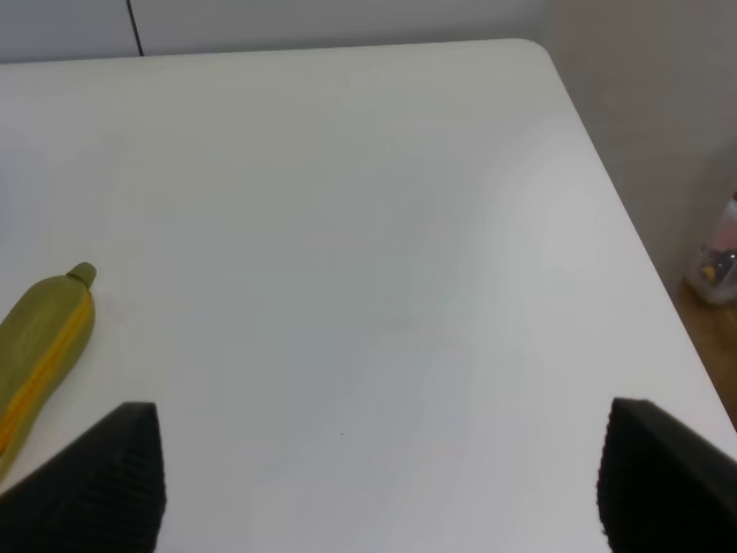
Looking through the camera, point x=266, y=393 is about 44 cm away.
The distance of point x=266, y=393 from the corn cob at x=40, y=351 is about 14 cm.
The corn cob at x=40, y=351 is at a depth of 42 cm.
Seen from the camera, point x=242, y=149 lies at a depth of 60 cm.
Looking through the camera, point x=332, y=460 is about 41 cm away.
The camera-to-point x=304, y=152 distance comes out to 60 cm.
